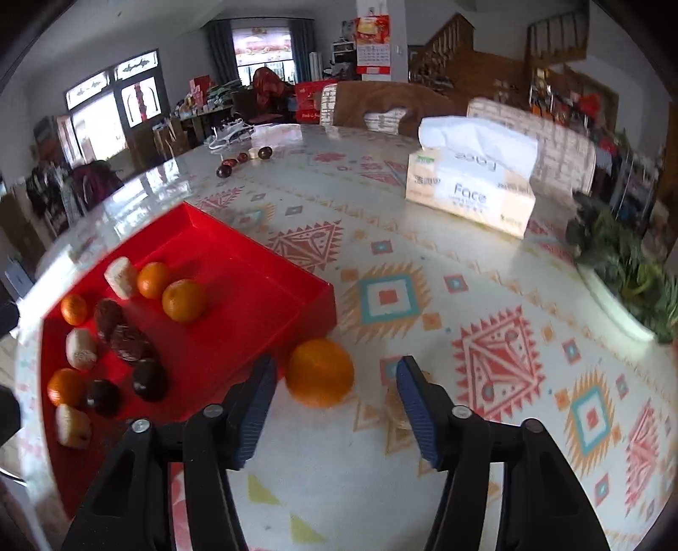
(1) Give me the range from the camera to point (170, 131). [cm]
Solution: 295.7
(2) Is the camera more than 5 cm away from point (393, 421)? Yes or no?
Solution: Yes.
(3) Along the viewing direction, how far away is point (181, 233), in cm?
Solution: 26.5
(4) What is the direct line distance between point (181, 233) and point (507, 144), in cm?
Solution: 37.8
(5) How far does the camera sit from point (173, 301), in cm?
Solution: 15.7
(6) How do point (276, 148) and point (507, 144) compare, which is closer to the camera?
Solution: point (507, 144)
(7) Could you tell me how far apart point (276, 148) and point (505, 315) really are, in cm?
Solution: 51.0
